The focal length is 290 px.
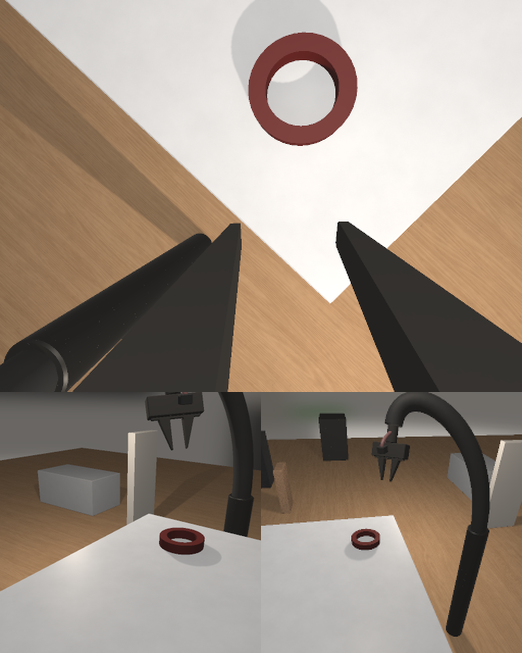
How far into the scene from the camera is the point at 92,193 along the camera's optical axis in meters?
1.050

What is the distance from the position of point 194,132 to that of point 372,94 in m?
0.205

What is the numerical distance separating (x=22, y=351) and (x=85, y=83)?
0.954 metres

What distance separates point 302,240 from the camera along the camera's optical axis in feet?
1.090

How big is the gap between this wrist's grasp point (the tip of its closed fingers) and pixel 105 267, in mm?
1152

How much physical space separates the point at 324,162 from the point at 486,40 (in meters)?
0.207

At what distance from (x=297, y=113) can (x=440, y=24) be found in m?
0.174

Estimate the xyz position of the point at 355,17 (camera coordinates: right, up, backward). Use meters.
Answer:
(0.102, 0.193, -0.309)

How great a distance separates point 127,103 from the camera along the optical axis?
0.342m

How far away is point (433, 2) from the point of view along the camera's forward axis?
30.0 cm

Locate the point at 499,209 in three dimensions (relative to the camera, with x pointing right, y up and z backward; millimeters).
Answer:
(758, -44, -911)

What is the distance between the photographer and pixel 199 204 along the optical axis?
1.012m

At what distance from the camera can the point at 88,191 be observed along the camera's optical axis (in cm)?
105.1

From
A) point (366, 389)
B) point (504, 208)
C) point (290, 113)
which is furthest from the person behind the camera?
point (366, 389)

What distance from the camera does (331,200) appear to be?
1.068 feet

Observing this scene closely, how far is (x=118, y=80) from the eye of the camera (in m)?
0.341

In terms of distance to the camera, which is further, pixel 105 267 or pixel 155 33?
pixel 105 267

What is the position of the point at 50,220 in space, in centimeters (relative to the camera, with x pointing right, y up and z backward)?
(-79.2, -9.4, -107.6)

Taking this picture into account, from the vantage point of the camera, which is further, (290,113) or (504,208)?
(504,208)

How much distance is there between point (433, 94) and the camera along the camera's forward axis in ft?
1.006

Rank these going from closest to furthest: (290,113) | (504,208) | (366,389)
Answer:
1. (290,113)
2. (504,208)
3. (366,389)

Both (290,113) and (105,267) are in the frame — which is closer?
(290,113)

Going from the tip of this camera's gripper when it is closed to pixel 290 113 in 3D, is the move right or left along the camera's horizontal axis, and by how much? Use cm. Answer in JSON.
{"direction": "right", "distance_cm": 2.2}

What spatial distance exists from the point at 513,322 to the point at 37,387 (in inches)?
49.17

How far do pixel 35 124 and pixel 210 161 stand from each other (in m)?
1.078

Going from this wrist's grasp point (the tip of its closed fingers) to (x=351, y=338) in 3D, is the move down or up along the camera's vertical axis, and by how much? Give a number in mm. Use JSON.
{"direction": "down", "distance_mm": 478}

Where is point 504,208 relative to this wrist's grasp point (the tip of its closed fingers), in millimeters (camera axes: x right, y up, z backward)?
(765, -26, -800)
